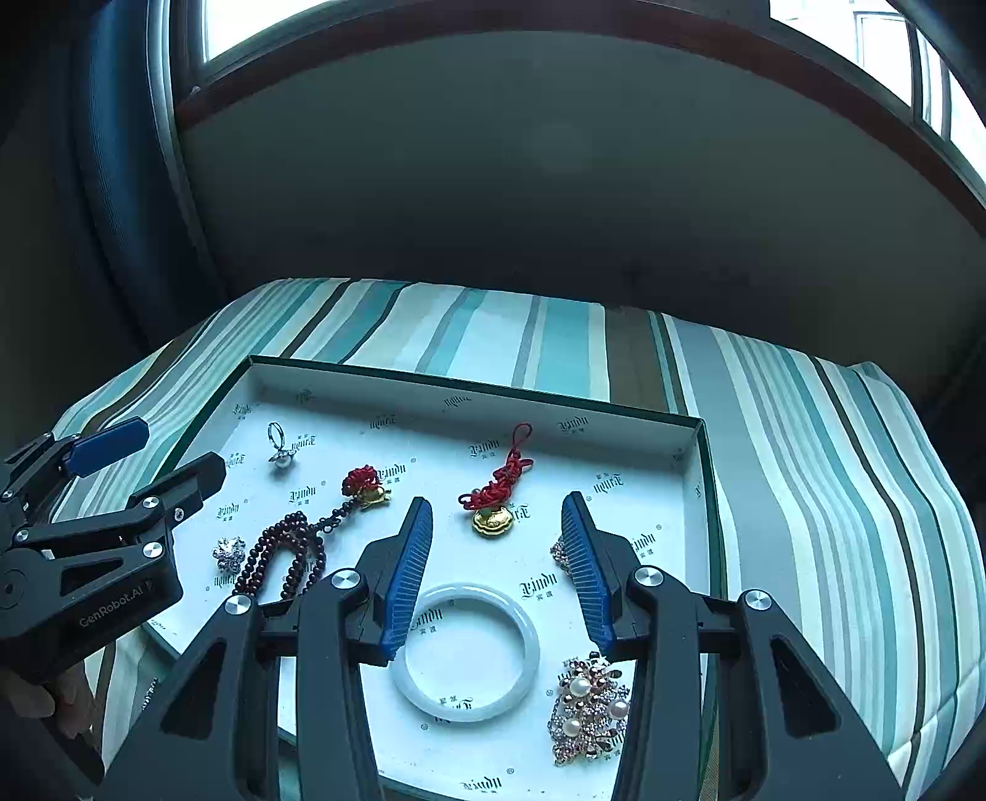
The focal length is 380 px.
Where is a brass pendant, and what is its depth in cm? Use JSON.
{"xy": [494, 521], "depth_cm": 19.5}
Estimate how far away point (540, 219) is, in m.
0.53
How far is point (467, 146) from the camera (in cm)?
46.0
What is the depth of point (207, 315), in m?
0.67
